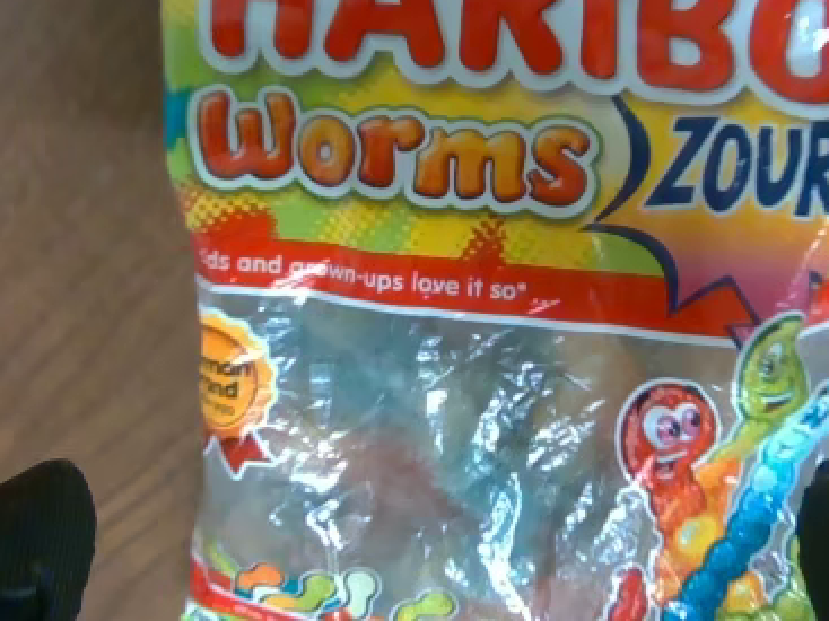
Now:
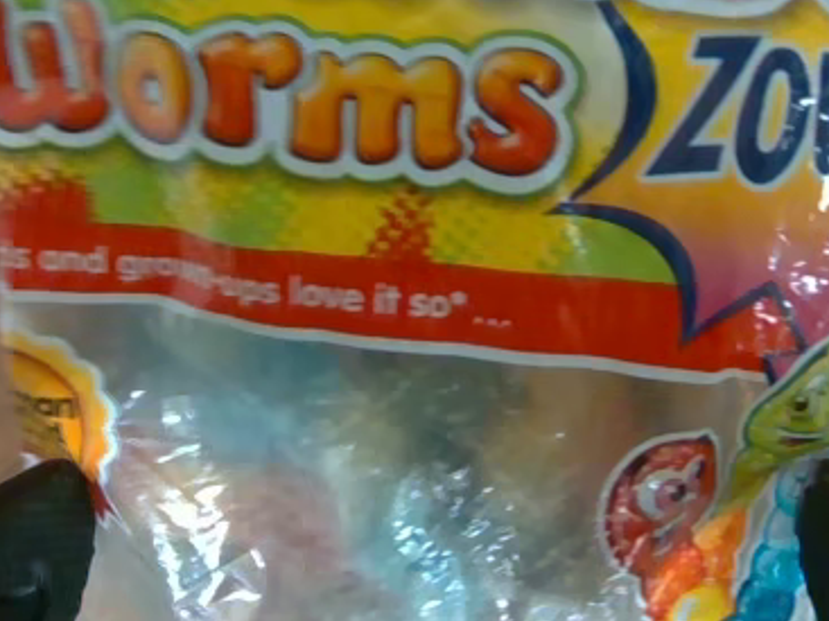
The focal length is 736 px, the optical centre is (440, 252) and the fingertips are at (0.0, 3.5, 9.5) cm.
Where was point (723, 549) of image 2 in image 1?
[720, 490]
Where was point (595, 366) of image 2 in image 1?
[613, 331]
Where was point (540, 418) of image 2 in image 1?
[577, 367]
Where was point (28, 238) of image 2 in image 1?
[229, 249]
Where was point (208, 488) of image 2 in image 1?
[336, 432]
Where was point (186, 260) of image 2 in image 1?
[337, 264]
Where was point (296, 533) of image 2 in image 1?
[401, 462]
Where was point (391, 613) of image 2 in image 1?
[471, 518]
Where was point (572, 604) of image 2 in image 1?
[599, 507]
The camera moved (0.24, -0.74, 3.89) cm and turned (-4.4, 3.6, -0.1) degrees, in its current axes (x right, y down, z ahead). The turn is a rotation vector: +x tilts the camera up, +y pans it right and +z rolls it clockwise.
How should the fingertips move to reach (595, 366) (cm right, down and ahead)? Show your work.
Match in image 1: (613, 331)
Lens distortion: small
Corrected for the turn = (613, 331) rotated by (4.4, -3.6, 0.1) degrees = (564, 274)
Parallax in y = 274 - 366 = -92 px
Pixels from centre = 274 - 252 = 22 px
Depth = (focal length · move down - pixels from centre · move ahead) / parallax = (736 · (-0.74) - 22 · 3.89) / (-92) = (-544.64 - 85.58) / (-92) = -630.22 / (-92) = 6.9 cm
Right of the camera = (x - centre x) · depth / focal length = (595 - 440) · 6.9 / 736 = 1.5 cm
Down from the camera = (y - centre y) · depth / focal length = (366 - 252) · 6.9 / 736 = 1.1 cm
Offset = (right, down, depth) - fingertips = (1.5, 1.1, 6.9) - (0.0, 3.5, 9.5) = (1.5, -2.4, -2.6) cm
Between the fingers? no
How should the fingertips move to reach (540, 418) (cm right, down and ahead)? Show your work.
Match in image 1: (577, 367)
Lens distortion: small
Corrected for the turn = (577, 367) rotated by (4.4, -3.6, 0.1) degrees = (528, 309)
Parallax in y = 309 - 418 = -109 px
Pixels from centre = 309 - 252 = 57 px
Depth = (focal length · move down - pixels from centre · move ahead) / parallax = (736 · (-0.74) - 57 · 3.89) / (-109) = (-544.64 - 221.73) / (-109) = -766.37 / (-109) = 7.0 cm
Right of the camera = (x - centre x) · depth / focal length = (540 - 440) · 7.0 / 736 = 1.0 cm
Down from the camera = (y - centre y) · depth / focal length = (418 - 252) · 7.0 / 736 = 1.6 cm
Offset = (right, down, depth) - fingertips = (1.0, 1.6, 7.0) - (0.0, 3.5, 9.5) = (1.0, -1.9, -2.5) cm
Between the fingers? no
